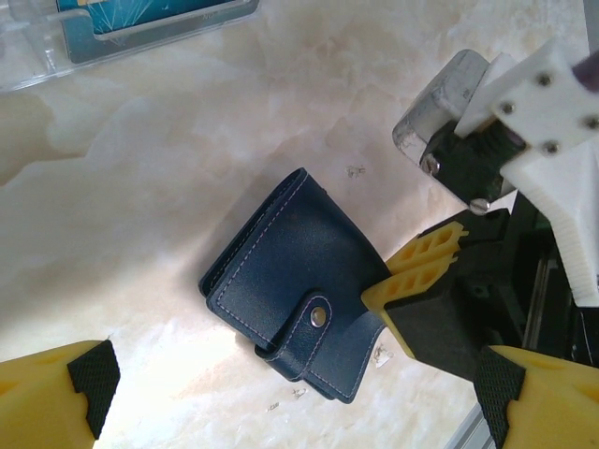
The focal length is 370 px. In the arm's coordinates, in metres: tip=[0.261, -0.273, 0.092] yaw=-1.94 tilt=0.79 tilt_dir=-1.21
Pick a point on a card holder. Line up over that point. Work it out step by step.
Card holder: at (284, 281)
Going straight down, the gripper lands at: (184, 313)
Offset right in the picture ≈ 0.039 m
Offset up in the picture ≈ 0.013 m
Picture right, in the arm's axes = (cos(yaw), sin(yaw)) = (cos(-1.94), sin(-1.94)) = (-0.361, -0.933)
Picture up, in the arm's axes = (-sin(yaw), cos(yaw)) = (0.933, -0.361)
Move = offset right × picture right + offset up × picture up = 0.039 × (-0.361, -0.933) + 0.013 × (0.933, -0.361) = (-0.002, -0.041) m
Target = tip + move = (0.261, -0.273) + (-0.002, -0.041) = (0.259, -0.314) m
Distance to move = √((-0.002)² + (-0.041)²) = 0.041 m
Lined up to begin with (within 0.02 m)? 0.041 ≥ 0.02, so no
